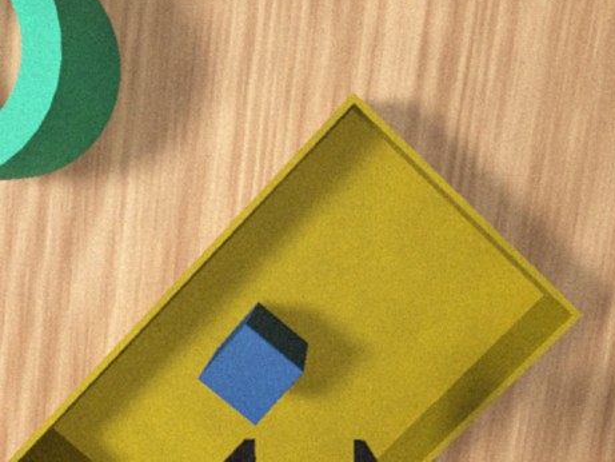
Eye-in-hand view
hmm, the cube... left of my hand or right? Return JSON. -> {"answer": "left"}
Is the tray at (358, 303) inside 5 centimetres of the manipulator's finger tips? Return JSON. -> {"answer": false}
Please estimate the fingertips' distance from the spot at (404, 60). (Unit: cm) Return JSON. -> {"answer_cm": 16.5}
